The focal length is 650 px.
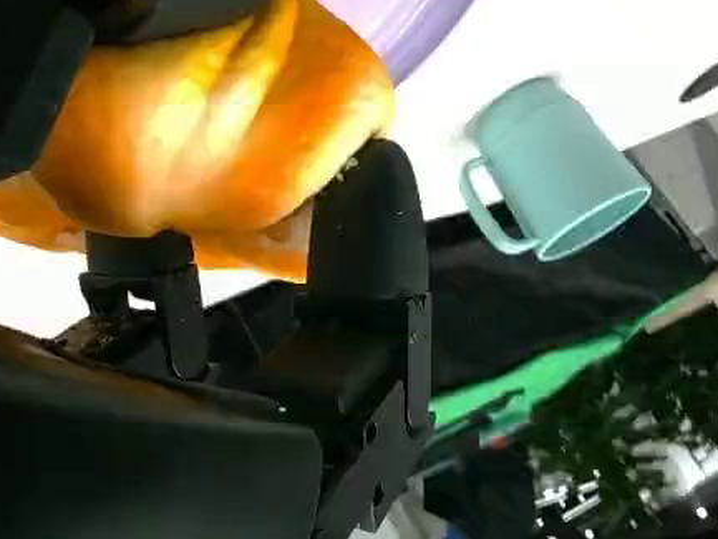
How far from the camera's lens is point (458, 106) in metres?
0.392

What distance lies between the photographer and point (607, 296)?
95.0cm

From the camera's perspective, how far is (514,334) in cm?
87.8

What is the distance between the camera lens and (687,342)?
3583 millimetres

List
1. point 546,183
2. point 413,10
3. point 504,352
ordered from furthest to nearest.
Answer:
point 504,352, point 546,183, point 413,10

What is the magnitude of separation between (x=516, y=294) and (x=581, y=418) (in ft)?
10.431

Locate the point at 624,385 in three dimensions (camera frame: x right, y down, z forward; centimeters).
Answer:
(153.2, 67.4, 381.0)

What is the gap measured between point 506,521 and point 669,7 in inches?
118.73

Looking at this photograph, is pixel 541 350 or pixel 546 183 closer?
pixel 546 183

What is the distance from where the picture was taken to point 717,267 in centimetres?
98.7

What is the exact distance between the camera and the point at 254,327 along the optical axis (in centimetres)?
74.5

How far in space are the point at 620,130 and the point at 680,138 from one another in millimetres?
1499

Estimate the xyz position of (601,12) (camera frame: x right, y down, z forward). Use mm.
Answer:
(138, -147, 374)

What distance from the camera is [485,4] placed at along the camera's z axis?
31.4 cm

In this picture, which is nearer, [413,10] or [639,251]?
[413,10]

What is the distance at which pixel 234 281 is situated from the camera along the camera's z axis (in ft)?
1.459

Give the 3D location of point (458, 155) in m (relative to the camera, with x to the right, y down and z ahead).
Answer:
(0.068, -0.079, 0.450)

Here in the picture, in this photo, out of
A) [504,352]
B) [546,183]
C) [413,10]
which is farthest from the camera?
[504,352]

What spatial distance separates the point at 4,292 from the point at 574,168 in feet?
1.034

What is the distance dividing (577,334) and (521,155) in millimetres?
579

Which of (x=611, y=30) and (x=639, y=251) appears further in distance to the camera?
(x=639, y=251)

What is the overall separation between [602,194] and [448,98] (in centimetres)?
10.3

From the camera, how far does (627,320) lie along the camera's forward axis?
3.153 ft
